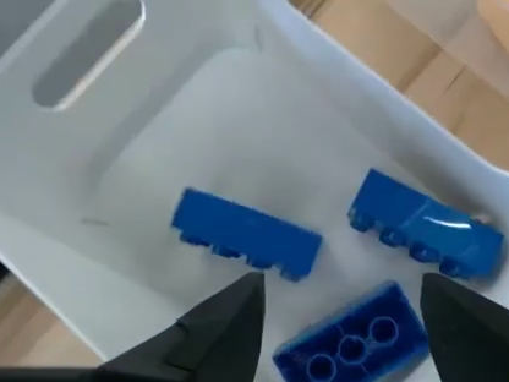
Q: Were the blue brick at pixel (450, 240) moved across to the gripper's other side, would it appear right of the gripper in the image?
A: no
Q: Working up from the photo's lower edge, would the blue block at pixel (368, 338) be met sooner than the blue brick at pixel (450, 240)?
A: yes
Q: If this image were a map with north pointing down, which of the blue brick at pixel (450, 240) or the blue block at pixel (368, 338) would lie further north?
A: the blue block
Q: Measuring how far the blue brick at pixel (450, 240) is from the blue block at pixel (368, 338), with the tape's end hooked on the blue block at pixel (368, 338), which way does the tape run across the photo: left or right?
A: right
